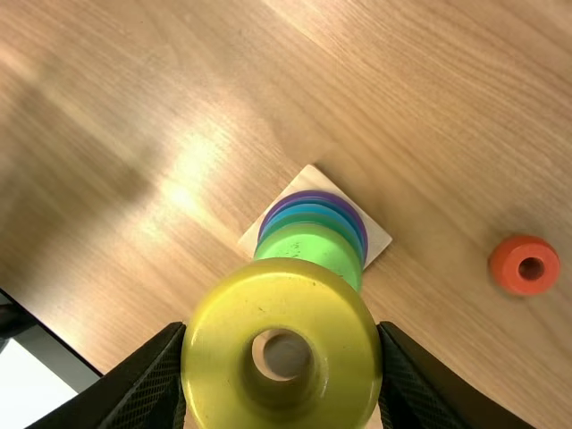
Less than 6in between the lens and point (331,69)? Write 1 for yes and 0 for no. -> 0
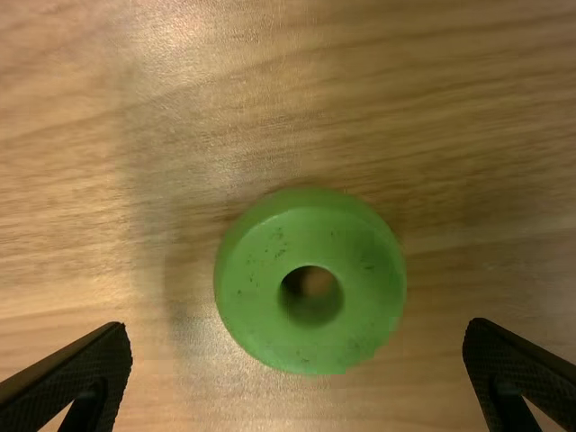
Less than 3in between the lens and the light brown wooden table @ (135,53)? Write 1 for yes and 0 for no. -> 0
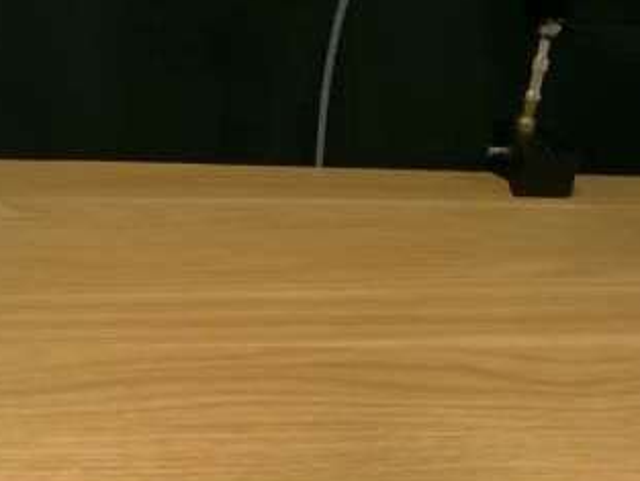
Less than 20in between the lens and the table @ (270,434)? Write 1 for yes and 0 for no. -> 1
